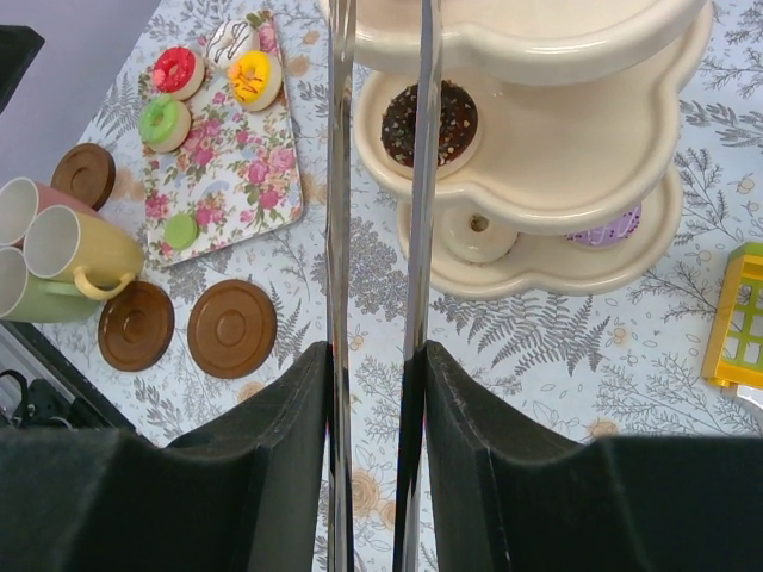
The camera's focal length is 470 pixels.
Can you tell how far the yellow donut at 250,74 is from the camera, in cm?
54.0 centimetres
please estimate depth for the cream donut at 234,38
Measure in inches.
22.2 inches
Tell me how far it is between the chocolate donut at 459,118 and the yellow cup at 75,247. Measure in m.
0.447 metres
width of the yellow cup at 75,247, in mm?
75 millimetres
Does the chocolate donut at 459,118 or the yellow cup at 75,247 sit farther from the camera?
the yellow cup
